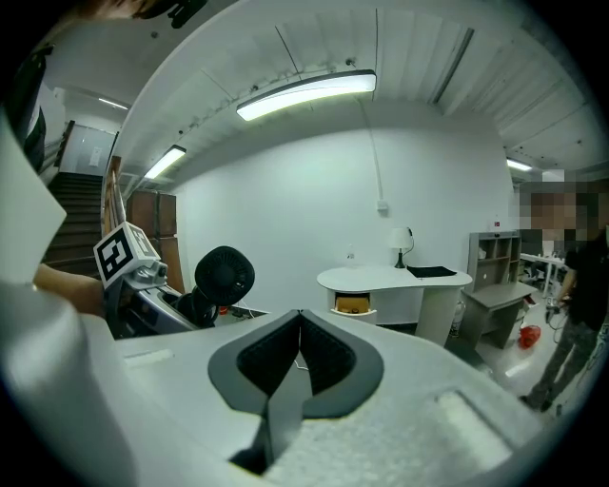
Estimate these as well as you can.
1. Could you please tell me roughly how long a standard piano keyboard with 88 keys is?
A standard 88-key piano keyboard is roughly 122 centimetres long, or about 4 feet.
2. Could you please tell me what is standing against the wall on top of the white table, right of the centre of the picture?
It is a table lamp with a pale shade.
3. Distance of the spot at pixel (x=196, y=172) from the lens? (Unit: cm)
202
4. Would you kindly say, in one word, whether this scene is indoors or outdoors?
Indoors
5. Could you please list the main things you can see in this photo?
I can see a gripper, a small black fan, a block with a black-and-white marker, a white desk with a lamp, a grey shelf unit, ceiling lights, stairs and a person.
